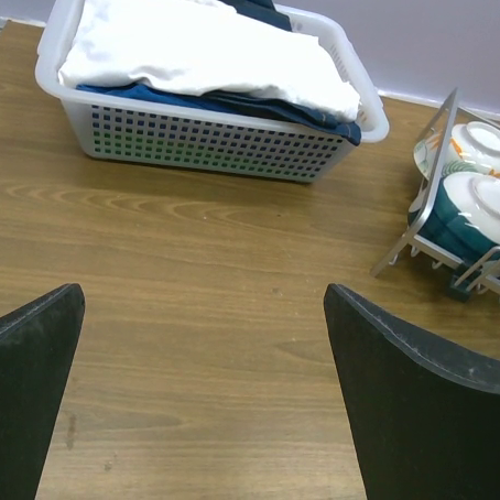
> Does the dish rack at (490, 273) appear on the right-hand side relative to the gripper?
Yes
